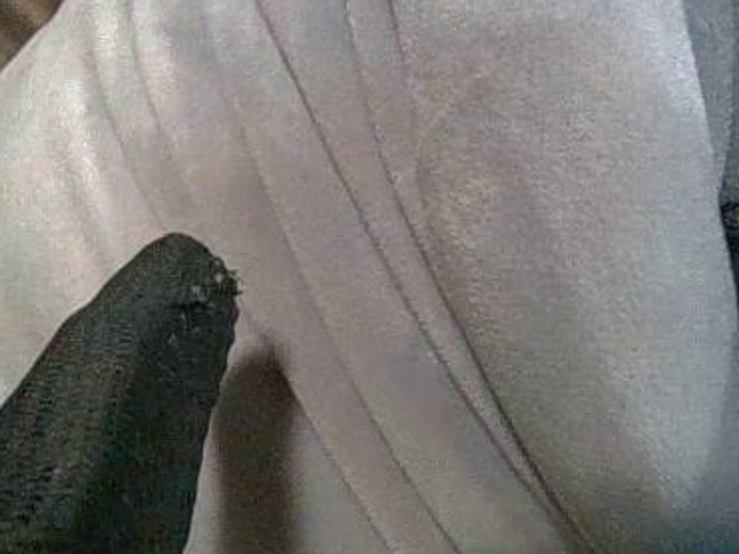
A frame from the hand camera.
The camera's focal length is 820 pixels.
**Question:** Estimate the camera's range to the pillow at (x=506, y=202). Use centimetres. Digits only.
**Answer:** 8.2

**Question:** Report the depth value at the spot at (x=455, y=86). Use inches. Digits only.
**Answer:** 3.3

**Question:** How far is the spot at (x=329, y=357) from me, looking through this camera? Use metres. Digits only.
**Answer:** 0.116

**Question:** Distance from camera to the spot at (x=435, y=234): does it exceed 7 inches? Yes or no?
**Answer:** no

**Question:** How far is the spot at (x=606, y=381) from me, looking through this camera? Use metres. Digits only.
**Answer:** 0.078

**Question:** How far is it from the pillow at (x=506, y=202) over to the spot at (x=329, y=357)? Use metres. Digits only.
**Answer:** 0.044

